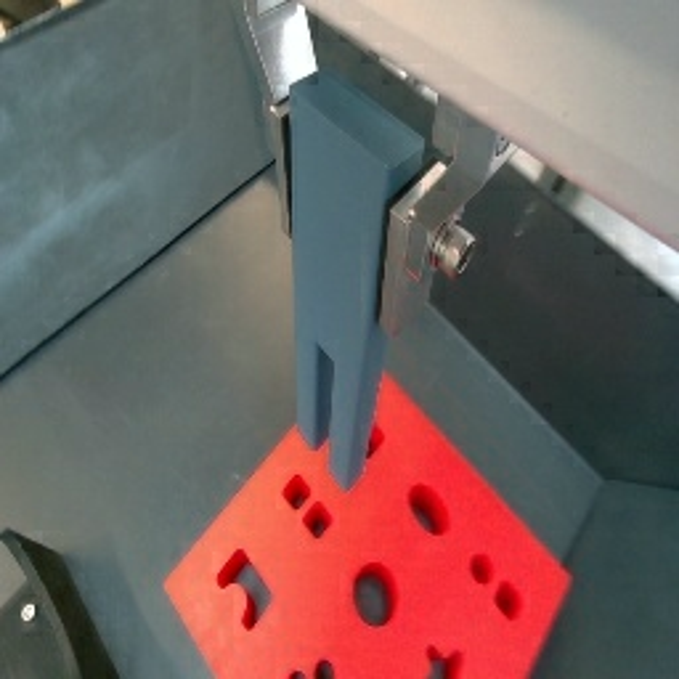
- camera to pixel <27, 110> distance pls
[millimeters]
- It's roughly 435 millimeters from the lens.
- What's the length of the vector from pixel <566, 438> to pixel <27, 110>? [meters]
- Around 0.623 meters.
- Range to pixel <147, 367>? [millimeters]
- Pixel <147, 367> sits about 449 millimeters away.
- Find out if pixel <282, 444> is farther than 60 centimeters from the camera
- No
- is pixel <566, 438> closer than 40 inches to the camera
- Yes
